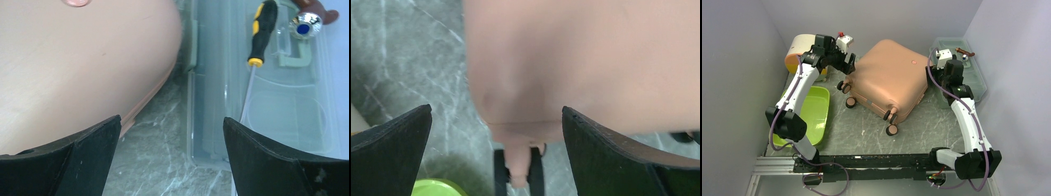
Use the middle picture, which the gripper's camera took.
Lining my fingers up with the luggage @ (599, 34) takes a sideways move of 8.5cm to the right.
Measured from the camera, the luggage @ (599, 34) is 19.3cm away.
